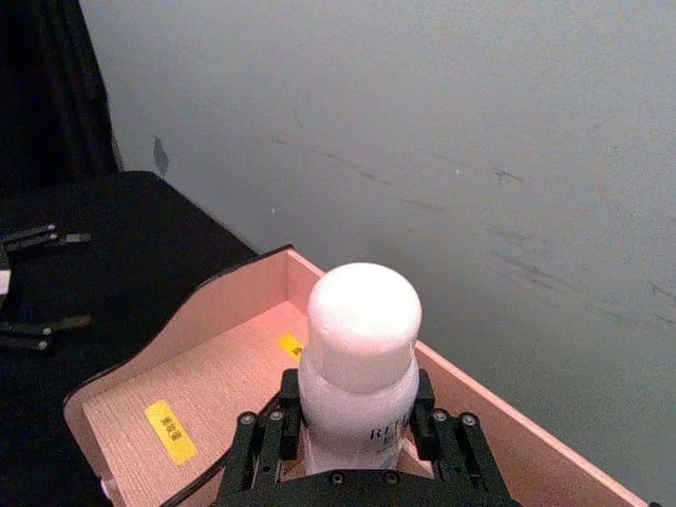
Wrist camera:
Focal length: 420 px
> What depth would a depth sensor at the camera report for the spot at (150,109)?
Measured from the camera, the spot at (150,109) is 0.694m away.
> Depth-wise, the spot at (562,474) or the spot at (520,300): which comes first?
Depth-wise, of the spot at (562,474) and the spot at (520,300), the nearer is the spot at (562,474).
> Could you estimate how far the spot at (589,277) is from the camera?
The spot at (589,277) lies at roughly 0.265m from the camera.
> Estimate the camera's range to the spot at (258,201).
The distance between the camera and the spot at (258,201) comes out to 0.542m.
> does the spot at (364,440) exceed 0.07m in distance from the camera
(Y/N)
Y
